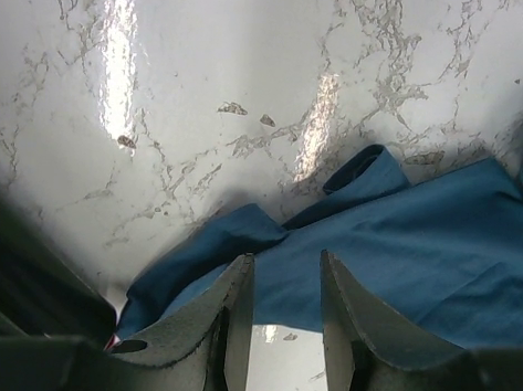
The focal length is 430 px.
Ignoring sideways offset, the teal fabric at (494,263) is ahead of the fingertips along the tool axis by 7.9 cm.
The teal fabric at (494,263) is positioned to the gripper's right.
